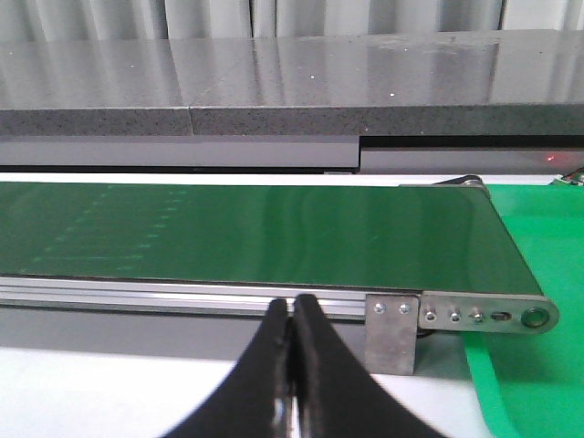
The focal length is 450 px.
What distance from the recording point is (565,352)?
0.323 metres

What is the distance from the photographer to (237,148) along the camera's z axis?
0.616 m

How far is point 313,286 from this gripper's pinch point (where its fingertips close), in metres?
0.182

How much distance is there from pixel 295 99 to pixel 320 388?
0.555m

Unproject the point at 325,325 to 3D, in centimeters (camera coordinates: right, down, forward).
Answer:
(0.8, 2.5, 9.6)

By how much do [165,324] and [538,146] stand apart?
504mm

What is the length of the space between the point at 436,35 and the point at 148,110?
73.1 cm

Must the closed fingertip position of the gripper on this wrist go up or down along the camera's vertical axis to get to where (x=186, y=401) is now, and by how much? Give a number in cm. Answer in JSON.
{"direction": "down", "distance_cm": 9.8}

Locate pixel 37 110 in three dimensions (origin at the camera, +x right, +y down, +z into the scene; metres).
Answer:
(-0.337, -0.131, 0.607)

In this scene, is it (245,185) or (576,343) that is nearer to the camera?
(576,343)

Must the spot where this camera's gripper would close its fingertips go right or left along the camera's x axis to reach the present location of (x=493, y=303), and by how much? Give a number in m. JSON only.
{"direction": "right", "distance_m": 0.121}

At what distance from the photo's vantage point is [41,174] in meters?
0.647

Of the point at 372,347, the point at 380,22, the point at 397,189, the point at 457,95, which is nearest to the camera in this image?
the point at 372,347

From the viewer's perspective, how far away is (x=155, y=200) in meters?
0.412

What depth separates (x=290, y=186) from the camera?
0.427m

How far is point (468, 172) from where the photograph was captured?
0.604 metres

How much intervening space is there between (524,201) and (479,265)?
21.8cm

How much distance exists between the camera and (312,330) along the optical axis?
9.3 cm

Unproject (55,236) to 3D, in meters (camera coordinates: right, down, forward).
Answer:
(-0.188, 0.023, 0.364)

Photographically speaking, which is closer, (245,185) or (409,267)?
(409,267)

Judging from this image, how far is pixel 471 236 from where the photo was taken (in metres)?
0.339

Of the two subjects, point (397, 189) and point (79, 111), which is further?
point (79, 111)

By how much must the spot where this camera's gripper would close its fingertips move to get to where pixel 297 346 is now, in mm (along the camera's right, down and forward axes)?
(-1, -5, -27)

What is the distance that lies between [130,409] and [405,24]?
107.4 centimetres

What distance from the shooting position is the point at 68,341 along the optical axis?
1.178 ft

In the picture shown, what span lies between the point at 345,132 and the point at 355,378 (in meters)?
0.520

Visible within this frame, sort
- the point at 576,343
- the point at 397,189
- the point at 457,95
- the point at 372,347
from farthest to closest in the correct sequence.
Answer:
the point at 457,95 → the point at 397,189 → the point at 576,343 → the point at 372,347
